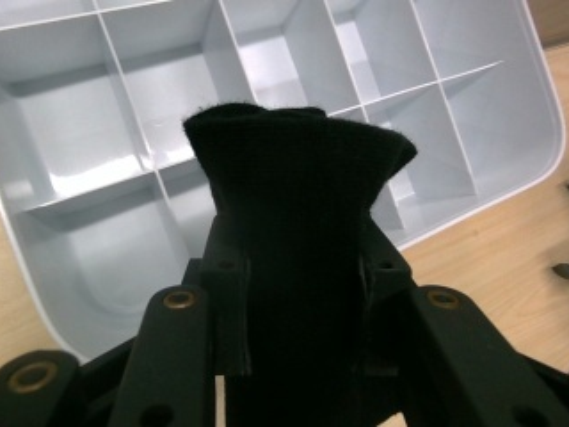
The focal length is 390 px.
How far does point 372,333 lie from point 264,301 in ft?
0.075

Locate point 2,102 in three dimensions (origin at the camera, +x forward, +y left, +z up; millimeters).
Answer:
(187, 146, 58)

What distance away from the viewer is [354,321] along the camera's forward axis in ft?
0.273

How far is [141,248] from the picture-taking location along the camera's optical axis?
0.225m

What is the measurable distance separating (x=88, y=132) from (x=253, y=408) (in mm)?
193

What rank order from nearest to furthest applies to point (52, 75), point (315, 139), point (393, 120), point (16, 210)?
point (315, 139) < point (16, 210) < point (52, 75) < point (393, 120)

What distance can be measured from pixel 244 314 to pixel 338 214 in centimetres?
2.8

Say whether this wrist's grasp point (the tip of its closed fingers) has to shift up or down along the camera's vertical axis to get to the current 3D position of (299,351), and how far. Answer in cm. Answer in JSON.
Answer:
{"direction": "down", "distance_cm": 3.4}

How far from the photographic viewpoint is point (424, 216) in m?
0.252

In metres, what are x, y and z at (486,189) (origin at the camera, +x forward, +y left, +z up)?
(0.261, -0.130, 0.016)

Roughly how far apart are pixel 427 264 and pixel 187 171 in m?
0.199

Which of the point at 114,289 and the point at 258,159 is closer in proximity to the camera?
the point at 258,159

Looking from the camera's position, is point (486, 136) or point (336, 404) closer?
point (336, 404)

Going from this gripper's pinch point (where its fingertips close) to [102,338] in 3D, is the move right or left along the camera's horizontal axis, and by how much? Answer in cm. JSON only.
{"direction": "left", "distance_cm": 7.9}

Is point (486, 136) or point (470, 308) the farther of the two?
point (486, 136)

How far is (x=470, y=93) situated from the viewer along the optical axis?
0.992ft

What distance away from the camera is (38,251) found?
157 millimetres

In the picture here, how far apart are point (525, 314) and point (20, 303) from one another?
385 mm

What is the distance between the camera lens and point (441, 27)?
297 millimetres

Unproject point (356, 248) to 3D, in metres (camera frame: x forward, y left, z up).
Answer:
(0.082, -0.015, -0.007)

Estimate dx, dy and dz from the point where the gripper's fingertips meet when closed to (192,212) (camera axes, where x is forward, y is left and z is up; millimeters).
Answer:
(131, 54, -4)

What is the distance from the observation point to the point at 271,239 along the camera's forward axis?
3.07 inches

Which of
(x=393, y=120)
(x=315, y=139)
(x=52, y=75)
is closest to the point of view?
(x=315, y=139)

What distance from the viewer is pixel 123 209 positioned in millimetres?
223

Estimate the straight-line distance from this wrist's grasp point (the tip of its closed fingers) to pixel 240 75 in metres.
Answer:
0.123

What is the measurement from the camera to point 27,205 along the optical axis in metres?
0.166

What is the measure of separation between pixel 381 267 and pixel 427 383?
0.077 feet
